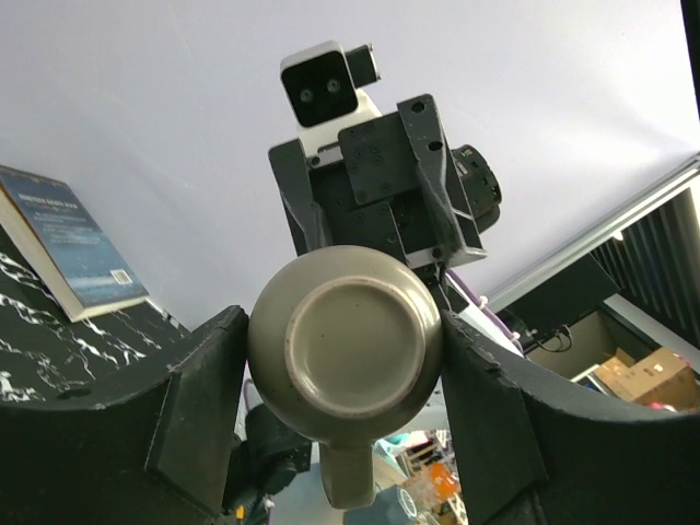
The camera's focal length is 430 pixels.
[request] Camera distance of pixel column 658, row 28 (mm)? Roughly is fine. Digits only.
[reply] 675
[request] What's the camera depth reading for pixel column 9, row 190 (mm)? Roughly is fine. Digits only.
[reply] 497
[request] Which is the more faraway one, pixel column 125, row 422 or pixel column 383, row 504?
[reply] pixel column 383, row 504
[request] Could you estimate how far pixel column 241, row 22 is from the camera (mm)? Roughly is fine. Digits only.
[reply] 583
